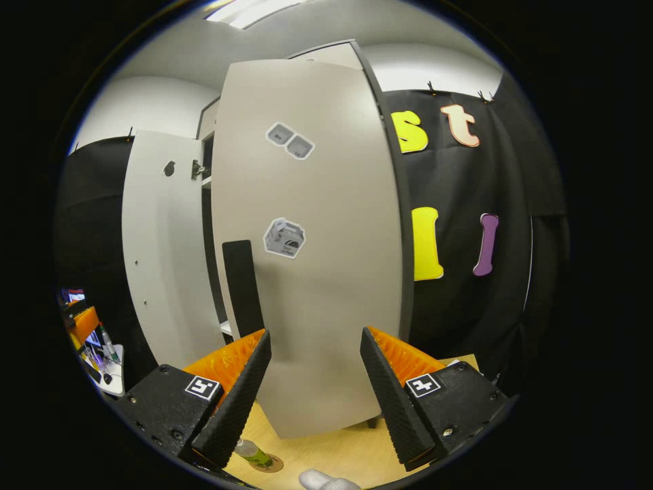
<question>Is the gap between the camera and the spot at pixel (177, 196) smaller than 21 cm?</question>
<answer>no</answer>
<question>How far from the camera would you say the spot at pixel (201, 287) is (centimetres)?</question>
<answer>47.5 cm</answer>
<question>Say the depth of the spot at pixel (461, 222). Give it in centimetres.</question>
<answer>75.0 cm</answer>
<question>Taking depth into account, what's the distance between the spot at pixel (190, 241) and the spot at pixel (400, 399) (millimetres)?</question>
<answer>572 mm</answer>
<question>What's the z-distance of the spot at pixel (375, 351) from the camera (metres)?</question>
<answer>0.107 m</answer>
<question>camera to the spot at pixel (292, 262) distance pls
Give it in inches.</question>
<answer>12.1 in</answer>
